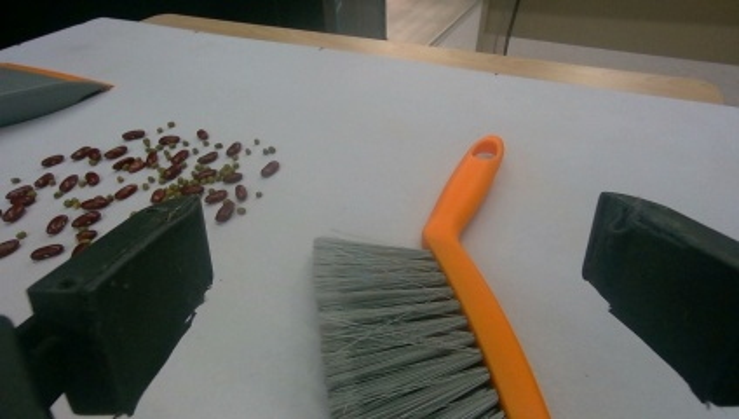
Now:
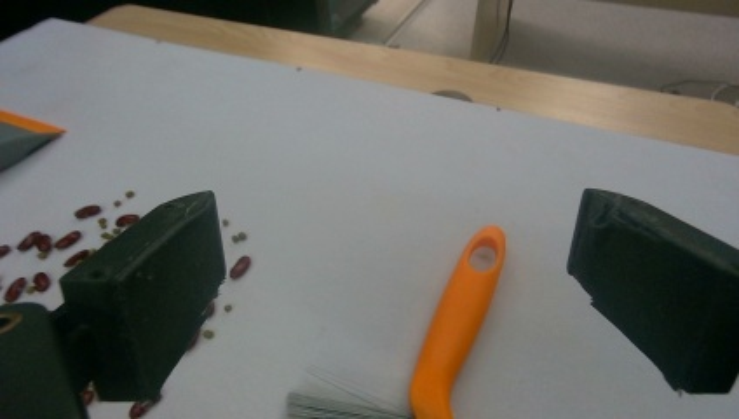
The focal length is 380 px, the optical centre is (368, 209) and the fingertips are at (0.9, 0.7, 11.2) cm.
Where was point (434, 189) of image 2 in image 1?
[441, 121]
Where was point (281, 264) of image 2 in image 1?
[306, 167]
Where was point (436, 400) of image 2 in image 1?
[447, 235]
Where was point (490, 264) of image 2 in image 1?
[492, 159]
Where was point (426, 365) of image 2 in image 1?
[438, 215]
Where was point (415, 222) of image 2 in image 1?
[424, 140]
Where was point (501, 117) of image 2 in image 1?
[499, 79]
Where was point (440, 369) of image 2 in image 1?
[451, 218]
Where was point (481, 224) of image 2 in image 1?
[483, 135]
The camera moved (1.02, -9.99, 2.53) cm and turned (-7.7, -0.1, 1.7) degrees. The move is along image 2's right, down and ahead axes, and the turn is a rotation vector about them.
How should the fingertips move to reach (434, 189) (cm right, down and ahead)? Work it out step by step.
In image 1: (441, 121)
Lens distortion: small
Without the rotation = (441, 121) rotated by (7.7, 0.1, -1.7) degrees = (441, 63)
Disparity in y = 63 - 189 = -126 px
Pixels from centre = 63 - 209 = -146 px
Depth = (focal length * move down - pixels from centre * move ahead) / disparity = (380 * (-9.99) - (-146) * 2.53) / (-126) = (-3796.2 - (-369.38)) / (-126) = -3426.82 / (-126) = 27.2 cm
Right of the camera = (x - centre x) * depth / focal length = (434 - 368) * 27.2 / 380 = 4.7 cm
Down from the camera = (y - centre y) * depth / focal length = (189 - 209) * 27.2 / 380 = -1.4 cm
From the fingertips = (right, down, depth) - fingertips = (4.7, -1.4, 27.2) - (0.9, 0.7, 11.2) = (3.8, -2.1, 16.0) cm
Would the fingertips close on that exact spot? no
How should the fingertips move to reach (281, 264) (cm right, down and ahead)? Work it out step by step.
In image 1: (306, 167)
Lens distortion: small
Without the rotation = (306, 167) rotated by (7.7, 0.1, -1.7) degrees = (303, 116)
Disparity in y = 116 - 264 = -148 px
Pixels from centre = 116 - 209 = -93 px
Depth = (focal length * move down - pixels from centre * move ahead) / disparity = (380 * (-9.99) - (-93) * 2.53) / (-148) = (-3796.2 - (-235.29)) / (-148) = -3560.91 / (-148) = 24.1 cm
Right of the camera = (x - centre x) * depth / focal length = (281 - 368) * 24.1 / 380 = -5.5 cm
Down from the camera = (y - centre y) * depth / focal length = (264 - 209) * 24.1 / 380 = 3.5 cm
From the fingertips = (right, down, depth) - fingertips = (-5.5, 3.5, 24.1) - (0.9, 0.7, 11.2) = (-6.4, 2.8, 12.9) cm
Would the fingertips close on that exact spot? no
